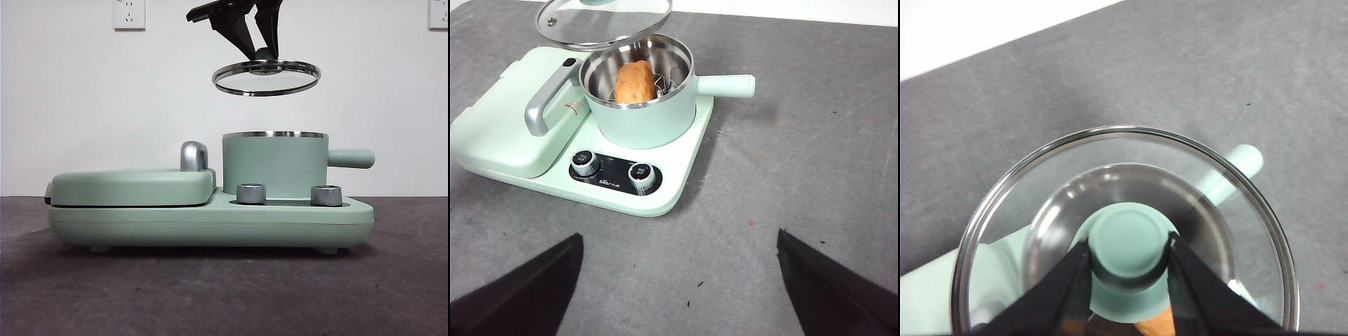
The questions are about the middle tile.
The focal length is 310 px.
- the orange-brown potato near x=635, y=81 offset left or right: Left 2.3 in
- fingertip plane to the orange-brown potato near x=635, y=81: 12.6 in
